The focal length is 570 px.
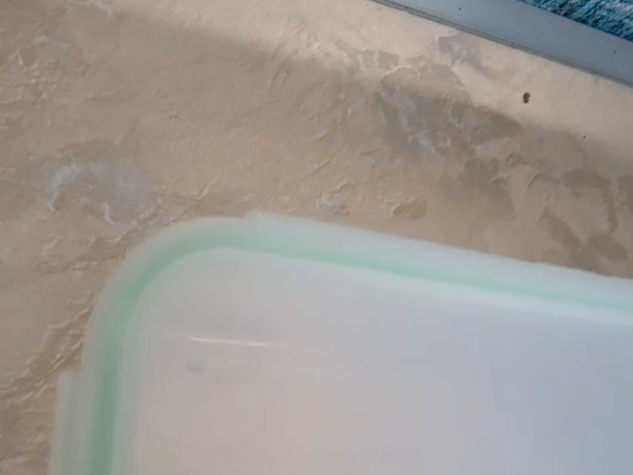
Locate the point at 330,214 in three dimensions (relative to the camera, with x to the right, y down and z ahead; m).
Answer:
(0.003, -0.007, 0.198)

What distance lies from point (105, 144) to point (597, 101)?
0.700 feet

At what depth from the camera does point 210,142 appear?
18.1 cm

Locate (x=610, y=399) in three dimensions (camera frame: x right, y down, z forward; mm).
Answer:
(71, 39, 154)

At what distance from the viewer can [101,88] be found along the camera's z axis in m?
0.168

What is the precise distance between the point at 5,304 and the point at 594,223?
0.226 meters

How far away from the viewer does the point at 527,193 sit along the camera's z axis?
0.245 m

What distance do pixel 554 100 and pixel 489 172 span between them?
5.1 centimetres

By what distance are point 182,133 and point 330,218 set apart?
0.183 ft

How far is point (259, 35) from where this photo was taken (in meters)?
0.201

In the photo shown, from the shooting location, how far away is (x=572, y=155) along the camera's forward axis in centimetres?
26.2

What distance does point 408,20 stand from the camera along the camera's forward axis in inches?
9.39

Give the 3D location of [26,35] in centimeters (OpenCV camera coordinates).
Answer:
(-8.6, -5.6, 16.2)

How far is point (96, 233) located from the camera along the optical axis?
0.156m

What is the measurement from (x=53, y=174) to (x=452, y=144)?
14.7cm

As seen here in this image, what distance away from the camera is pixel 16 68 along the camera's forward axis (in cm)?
15.7

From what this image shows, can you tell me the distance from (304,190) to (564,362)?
89 mm

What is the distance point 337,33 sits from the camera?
0.219 metres
